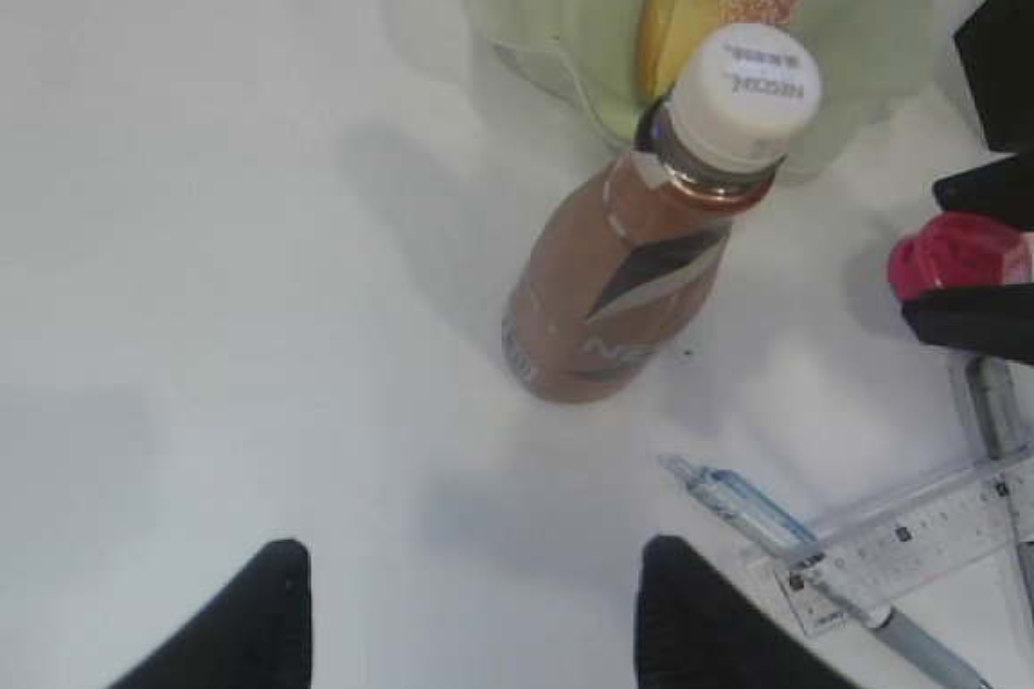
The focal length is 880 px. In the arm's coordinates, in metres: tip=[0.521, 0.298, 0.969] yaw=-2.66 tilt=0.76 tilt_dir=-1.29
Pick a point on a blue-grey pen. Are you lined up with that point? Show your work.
Blue-grey pen: at (723, 492)
Going straight down, the gripper lands at: (358, 670)
Gap right in the picture ≈ 0.134 m
Gap up in the picture ≈ 0.066 m
Picture right, in the arm's axes = (cos(yaw), sin(yaw)) = (cos(-2.66), sin(-2.66)) = (-0.886, -0.463)
Picture up, in the arm's axes = (-sin(yaw), cos(yaw)) = (0.463, -0.886)
Move = gap right × picture right + gap up × picture up = 0.134 × (-0.886, -0.463) + 0.066 × (0.463, -0.886) = (-0.088, -0.121) m
Goal = tip + move = (0.521, 0.298) + (-0.088, -0.121) = (0.433, 0.177) m
Length of the move = √((-0.088)² + (-0.121)²) = 0.150 m
Lined up (within 0.02 m)? 0.150 ≥ 0.02, so no
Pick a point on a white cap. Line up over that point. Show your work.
White cap: at (748, 90)
Going straight down, the gripper lands at: (358, 670)
Gap right in the picture ≈ 0.068 m
Gap up in the picture ≈ 0.118 m
Picture right, in the arm's axes = (cos(yaw), sin(yaw)) = (cos(-2.66), sin(-2.66)) = (-0.886, -0.463)
Picture up, in the arm's axes = (-sin(yaw), cos(yaw)) = (0.463, -0.886)
Move = gap right × picture right + gap up × picture up = 0.068 × (-0.886, -0.463) + 0.118 × (0.463, -0.886) = (-0.006, -0.136) m
Goal = tip + move = (0.521, 0.298) + (-0.006, -0.136) = (0.515, 0.162) m
Length of the move = √((-0.006)² + (-0.136)²) = 0.136 m
Lined up before moving (within 0.02 m)? 0.136 ≥ 0.02, so no
